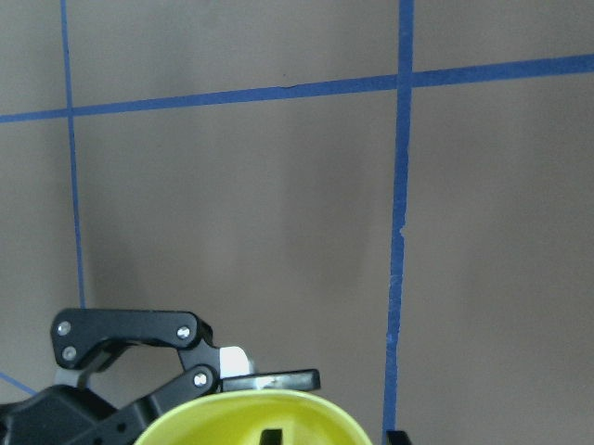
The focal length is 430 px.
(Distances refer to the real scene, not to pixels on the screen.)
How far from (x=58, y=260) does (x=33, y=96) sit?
207 mm

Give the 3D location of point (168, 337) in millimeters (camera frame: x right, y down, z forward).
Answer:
(-51, 47, 171)

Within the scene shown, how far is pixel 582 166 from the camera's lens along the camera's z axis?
0.245 m

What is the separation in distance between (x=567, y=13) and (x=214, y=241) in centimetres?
31.2

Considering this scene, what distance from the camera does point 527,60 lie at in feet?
0.829

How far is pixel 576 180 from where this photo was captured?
9.72 inches

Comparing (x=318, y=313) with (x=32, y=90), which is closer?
(x=318, y=313)

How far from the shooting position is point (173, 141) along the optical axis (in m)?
0.414

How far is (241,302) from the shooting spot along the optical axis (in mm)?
393

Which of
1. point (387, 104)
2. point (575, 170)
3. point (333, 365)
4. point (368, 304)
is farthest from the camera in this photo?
point (333, 365)

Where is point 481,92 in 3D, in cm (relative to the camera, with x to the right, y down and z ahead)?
(11.5, -8.1, 26.8)

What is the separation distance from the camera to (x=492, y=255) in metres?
0.276

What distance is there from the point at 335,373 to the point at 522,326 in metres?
0.147

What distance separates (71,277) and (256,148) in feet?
1.083

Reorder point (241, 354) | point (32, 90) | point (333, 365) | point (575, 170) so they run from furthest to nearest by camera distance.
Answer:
point (32, 90)
point (333, 365)
point (575, 170)
point (241, 354)

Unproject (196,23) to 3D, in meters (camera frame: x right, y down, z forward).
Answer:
(-0.090, -0.176, 0.381)

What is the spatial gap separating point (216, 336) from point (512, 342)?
260 mm

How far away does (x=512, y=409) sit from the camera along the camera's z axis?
0.280 metres

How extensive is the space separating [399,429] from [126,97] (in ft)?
1.313

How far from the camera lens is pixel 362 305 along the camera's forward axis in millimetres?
329

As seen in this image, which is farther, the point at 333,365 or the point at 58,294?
the point at 58,294

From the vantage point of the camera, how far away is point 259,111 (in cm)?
35.7

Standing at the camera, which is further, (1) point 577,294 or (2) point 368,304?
(2) point 368,304
